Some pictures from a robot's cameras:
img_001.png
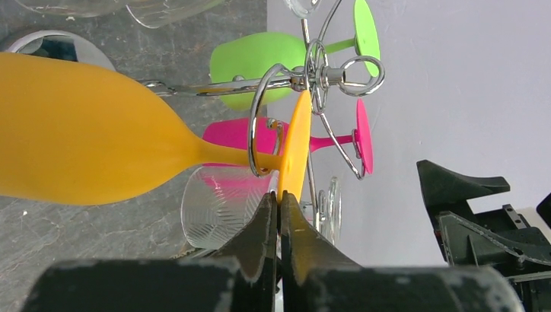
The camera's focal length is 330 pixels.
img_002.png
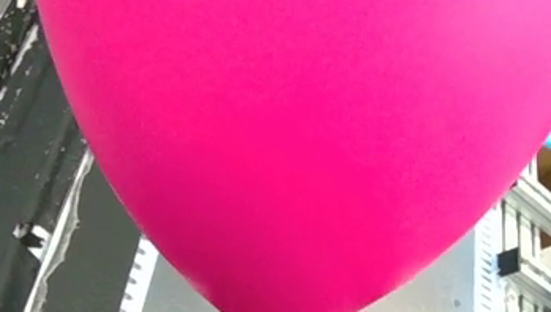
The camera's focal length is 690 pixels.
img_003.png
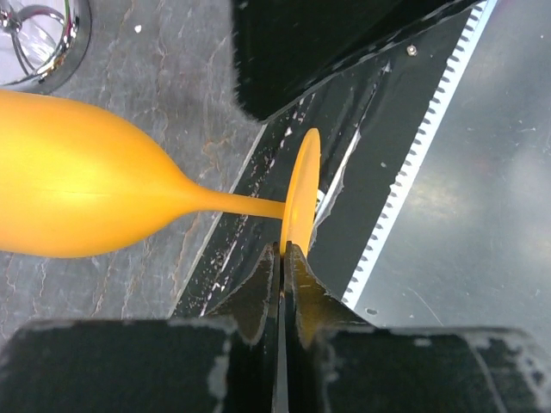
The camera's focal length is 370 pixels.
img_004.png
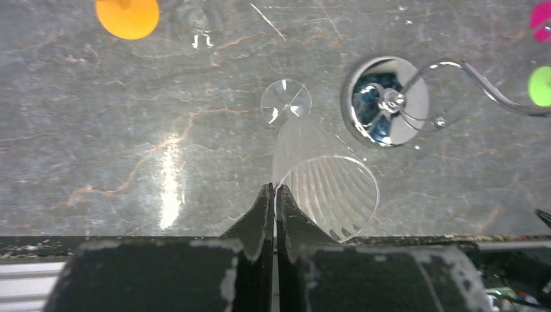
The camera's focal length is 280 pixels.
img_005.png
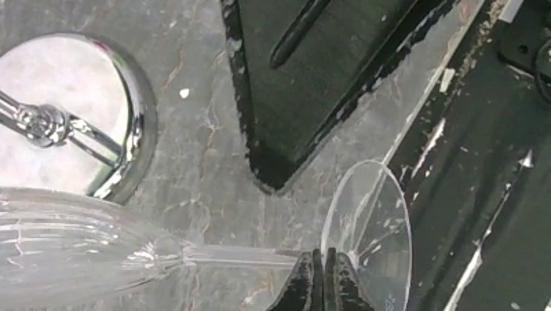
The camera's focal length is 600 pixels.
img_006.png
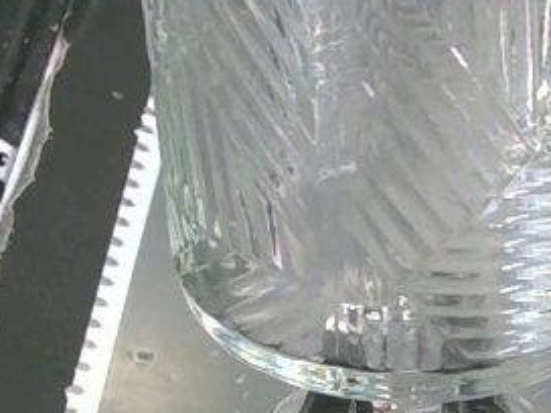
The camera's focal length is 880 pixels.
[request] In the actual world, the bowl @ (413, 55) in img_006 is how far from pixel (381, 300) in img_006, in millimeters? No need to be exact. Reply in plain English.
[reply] A string stretched from the bowl @ (413, 55) in img_006 to pixel (381, 300) in img_006 would measure 28mm.
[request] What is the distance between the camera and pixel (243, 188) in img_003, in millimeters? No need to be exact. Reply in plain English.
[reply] Pixel (243, 188) in img_003 sits 355mm from the camera.
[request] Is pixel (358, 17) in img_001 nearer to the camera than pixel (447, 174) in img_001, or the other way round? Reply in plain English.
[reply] Comparing pixel (447, 174) in img_001 and pixel (358, 17) in img_001, the smaller distance from the camera belongs to pixel (358, 17) in img_001.
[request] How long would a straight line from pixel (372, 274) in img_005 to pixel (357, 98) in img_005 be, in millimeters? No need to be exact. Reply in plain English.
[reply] Pixel (372, 274) in img_005 and pixel (357, 98) in img_005 are 239mm apart.
